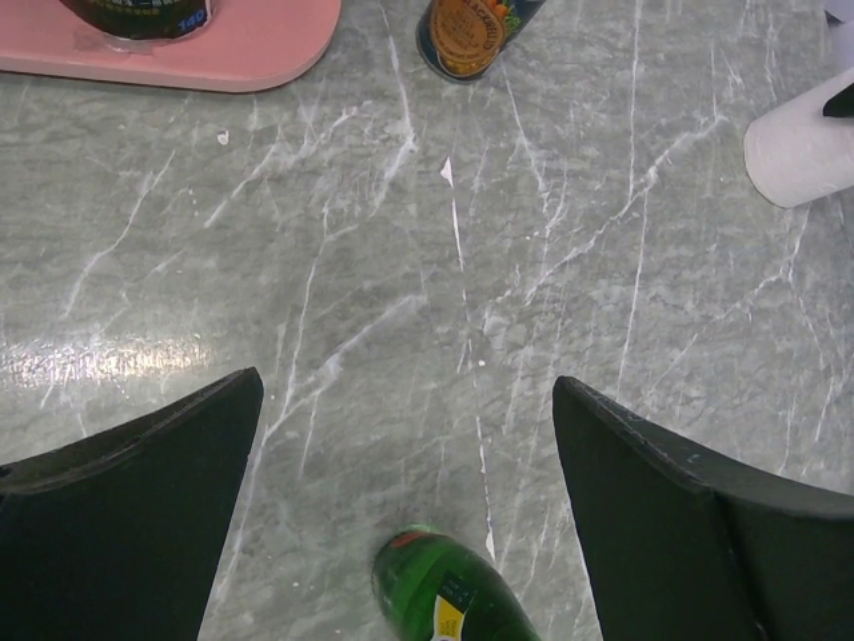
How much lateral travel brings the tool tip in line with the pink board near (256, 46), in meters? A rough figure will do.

0.12 meters left.

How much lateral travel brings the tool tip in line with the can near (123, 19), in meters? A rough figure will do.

0.18 meters left.

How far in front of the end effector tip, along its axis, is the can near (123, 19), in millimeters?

255 millimeters.

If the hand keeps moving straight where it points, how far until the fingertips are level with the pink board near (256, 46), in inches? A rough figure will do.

12 inches.

